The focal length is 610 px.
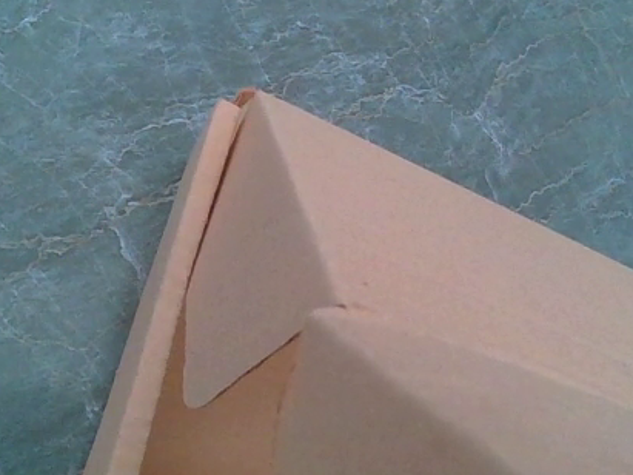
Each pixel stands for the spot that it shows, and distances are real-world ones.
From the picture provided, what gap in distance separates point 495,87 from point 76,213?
17.0cm

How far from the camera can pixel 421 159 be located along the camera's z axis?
0.22 metres

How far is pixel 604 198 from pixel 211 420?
0.640ft

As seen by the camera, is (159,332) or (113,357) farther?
(113,357)

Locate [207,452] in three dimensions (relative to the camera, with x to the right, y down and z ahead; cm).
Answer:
(-2.7, 5.3, 14.4)

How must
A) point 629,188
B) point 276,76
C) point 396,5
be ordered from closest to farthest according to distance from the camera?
point 276,76
point 396,5
point 629,188

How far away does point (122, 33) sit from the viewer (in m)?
0.18

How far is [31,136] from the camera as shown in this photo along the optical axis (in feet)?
0.53

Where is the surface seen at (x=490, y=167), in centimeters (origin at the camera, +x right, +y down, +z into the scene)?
(6.5, -2.6, 23.5)

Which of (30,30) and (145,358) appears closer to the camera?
(145,358)

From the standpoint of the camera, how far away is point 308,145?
0.424 ft

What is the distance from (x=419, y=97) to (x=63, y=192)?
132mm

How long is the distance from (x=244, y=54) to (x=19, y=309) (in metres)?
0.11

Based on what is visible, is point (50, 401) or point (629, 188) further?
point (629, 188)

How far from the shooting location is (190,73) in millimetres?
188

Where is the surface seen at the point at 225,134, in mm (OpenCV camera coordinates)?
(-22, -25, 148)

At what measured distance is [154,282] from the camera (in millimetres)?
145

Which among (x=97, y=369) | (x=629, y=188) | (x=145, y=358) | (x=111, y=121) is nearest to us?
(x=145, y=358)

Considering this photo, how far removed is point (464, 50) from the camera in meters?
0.25

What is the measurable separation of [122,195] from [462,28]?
0.513ft

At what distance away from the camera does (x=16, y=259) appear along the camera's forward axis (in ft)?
0.49

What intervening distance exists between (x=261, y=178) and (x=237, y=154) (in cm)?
2.6

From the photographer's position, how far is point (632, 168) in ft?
0.90
